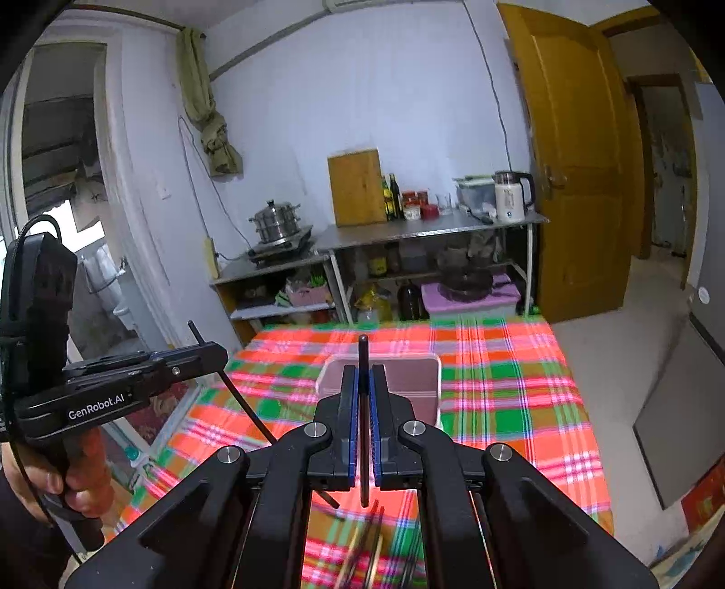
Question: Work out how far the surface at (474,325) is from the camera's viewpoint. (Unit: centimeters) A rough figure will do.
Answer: ~59 centimeters

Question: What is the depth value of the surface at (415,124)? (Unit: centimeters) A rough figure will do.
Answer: ~141 centimeters

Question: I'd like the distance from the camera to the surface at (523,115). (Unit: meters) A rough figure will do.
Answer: ~1.25 meters

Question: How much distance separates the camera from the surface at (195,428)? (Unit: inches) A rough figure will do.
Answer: ~18 inches

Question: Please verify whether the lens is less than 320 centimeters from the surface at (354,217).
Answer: yes

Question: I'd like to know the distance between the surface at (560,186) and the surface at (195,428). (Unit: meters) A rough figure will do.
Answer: ~1.75 meters

